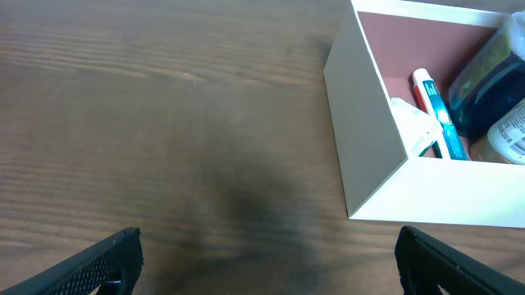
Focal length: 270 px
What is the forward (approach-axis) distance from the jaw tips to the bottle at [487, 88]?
~17 cm
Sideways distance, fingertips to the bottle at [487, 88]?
21 cm right
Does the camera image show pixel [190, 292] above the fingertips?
No
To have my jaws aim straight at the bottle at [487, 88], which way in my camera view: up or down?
Up
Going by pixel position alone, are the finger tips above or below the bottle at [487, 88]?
Below
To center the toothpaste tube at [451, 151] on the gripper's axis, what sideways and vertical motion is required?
18 cm right; 4 cm down
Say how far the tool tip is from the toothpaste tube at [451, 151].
~24 cm
